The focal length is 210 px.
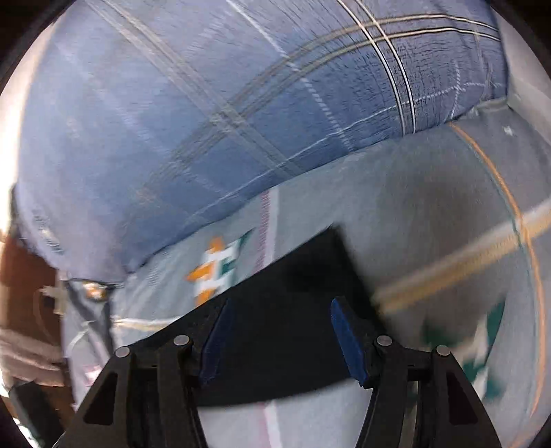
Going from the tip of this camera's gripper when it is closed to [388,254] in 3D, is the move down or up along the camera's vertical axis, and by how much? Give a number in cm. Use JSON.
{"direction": "up", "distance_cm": 2.8}

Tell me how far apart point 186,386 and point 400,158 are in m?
0.225

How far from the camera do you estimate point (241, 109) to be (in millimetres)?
161

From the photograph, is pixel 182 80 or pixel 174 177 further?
pixel 174 177

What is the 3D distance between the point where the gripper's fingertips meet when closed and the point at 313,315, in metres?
0.041

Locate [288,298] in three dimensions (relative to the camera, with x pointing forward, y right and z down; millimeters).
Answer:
(171, 8, 46)

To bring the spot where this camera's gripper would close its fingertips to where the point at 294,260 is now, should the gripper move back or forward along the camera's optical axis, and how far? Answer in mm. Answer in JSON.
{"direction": "forward", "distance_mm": 54}

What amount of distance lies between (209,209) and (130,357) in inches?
9.29

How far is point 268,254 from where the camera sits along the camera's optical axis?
20.4 cm

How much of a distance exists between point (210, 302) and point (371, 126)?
0.252 meters

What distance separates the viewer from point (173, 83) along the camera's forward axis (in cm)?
13.5

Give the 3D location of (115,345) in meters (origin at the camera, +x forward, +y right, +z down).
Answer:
(0.395, -0.443, 0.279)

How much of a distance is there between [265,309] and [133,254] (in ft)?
1.051

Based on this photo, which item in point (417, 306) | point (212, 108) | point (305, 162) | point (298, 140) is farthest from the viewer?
point (305, 162)

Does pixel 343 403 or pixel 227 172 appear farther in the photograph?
pixel 227 172

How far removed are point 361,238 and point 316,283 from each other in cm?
5.0

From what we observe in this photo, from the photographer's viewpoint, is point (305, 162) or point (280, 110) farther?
point (305, 162)

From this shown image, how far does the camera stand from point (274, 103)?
156 mm

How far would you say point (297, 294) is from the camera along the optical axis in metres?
0.169

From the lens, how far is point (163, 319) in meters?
0.267

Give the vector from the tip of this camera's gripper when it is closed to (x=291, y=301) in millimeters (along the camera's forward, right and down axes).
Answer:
(40, 9, 11)

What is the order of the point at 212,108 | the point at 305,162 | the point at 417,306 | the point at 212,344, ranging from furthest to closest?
the point at 305,162
the point at 212,108
the point at 417,306
the point at 212,344

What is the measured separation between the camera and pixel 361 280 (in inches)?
5.75

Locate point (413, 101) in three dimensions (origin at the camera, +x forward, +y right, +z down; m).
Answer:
(0.140, 0.130, -0.137)

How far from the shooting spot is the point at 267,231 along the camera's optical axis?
0.218 metres

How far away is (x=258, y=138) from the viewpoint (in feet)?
0.612

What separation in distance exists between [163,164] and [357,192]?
208 millimetres
